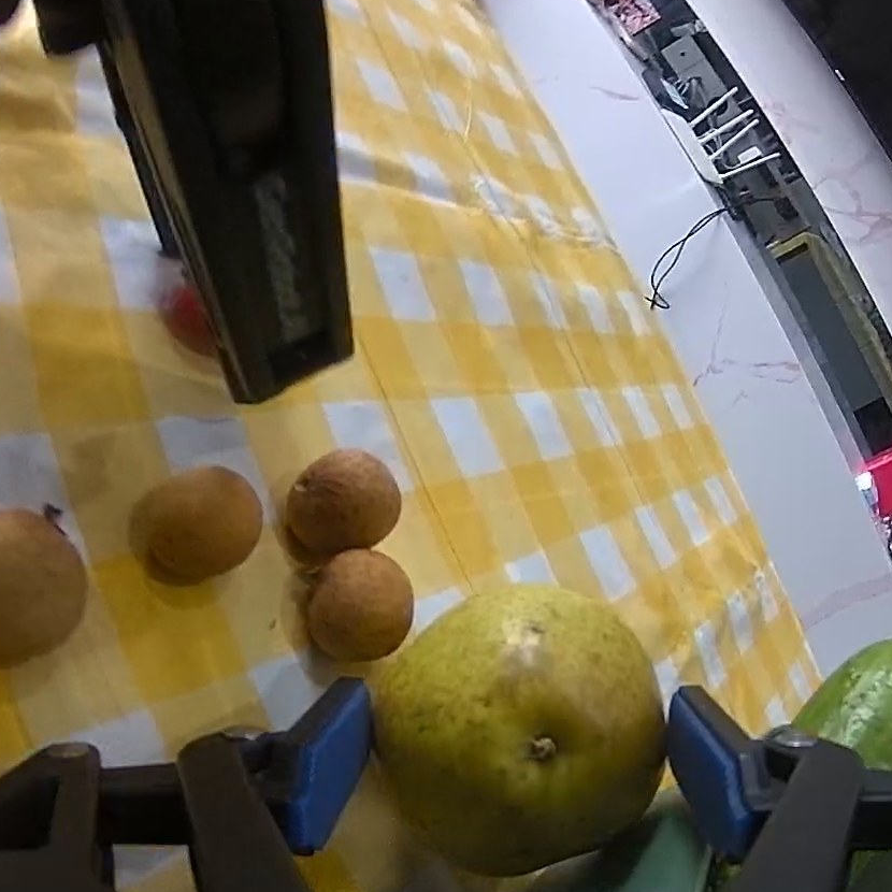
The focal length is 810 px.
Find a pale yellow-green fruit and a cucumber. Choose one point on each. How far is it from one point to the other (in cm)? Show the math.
Pale yellow-green fruit: pixel (519, 724), depth ~ 12.5 cm
Cucumber: pixel (877, 705), depth ~ 17.5 cm
Gap across the image ~ 8.6 cm
Depth gap = 17.5 - 12.5 = 5.0 cm
Distance = sqrt(gap across the image**2 + depth gap**2) = sqrt(8.6**2 + 5.0**2) = 9.9 cm
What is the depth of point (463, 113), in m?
0.414
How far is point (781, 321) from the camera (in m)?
1.585
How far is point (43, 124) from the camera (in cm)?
17.5
